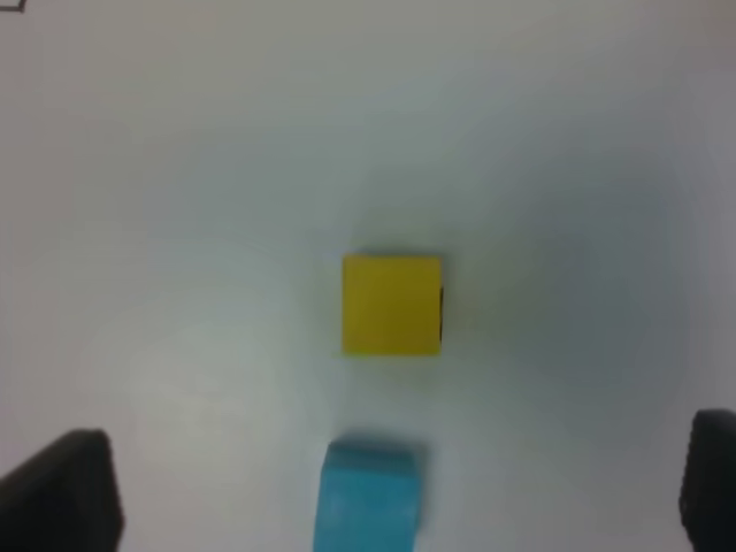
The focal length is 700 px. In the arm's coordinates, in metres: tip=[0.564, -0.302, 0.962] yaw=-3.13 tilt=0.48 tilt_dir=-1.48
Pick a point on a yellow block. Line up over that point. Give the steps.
Yellow block: pixel (392, 309)
Going straight down, the gripper lands at: (377, 380)
Gap right in the image ≈ 0.005 m
Gap up in the image ≈ 0.031 m
Image right, in the arm's axes = (cos(yaw), sin(yaw)) = (cos(-3.13), sin(-3.13)) = (-1.000, -0.012)
Image up, in the arm's axes = (-sin(yaw), cos(yaw)) = (0.012, -1.000)
Move = gap right · image right + gap up · image up = 0.005 · (-1.000, -0.012) + 0.031 · (0.012, -1.000) = (-0.005, -0.031) m
Target = tip + move = (0.564, -0.302) + (-0.005, -0.031) = (0.559, -0.333) m
Distance to move = √((-0.005)² + (-0.031)²) = 0.031 m
Already lined up (within 0.02 m)? 0.031 ≥ 0.02, so no
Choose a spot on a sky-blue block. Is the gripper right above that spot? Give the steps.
Sky-blue block: pixel (369, 485)
Going straight down, the gripper lands at: (377, 380)
Gap right in the image ≈ -0.003 m
Gap up in the image ≈ -0.039 m
Image right, in the arm's axes = (cos(yaw), sin(yaw)) = (cos(-3.13), sin(-3.13)) = (-1.000, -0.012)
Image up, in the arm's axes = (-sin(yaw), cos(yaw)) = (0.012, -1.000)
Move = gap right · image right + gap up · image up = -0.003 · (-1.000, -0.012) + (-0.039) · (0.012, -1.000) = (0.003, 0.039) m
Target = tip + move = (0.564, -0.302) + (0.003, 0.039) = (0.567, -0.263) m
Distance to move = √(0.003² + 0.039²) = 0.039 m
Lined up (within 0.02 m)? 0.039 ≥ 0.02, so no
